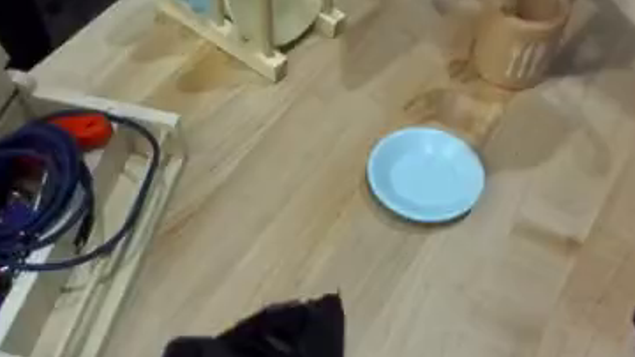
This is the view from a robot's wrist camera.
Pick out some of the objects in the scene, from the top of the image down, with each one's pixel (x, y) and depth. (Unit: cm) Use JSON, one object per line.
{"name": "red plastic object", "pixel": [90, 131], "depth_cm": 37.8}
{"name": "light blue plate", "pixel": [418, 174], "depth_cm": 44.3}

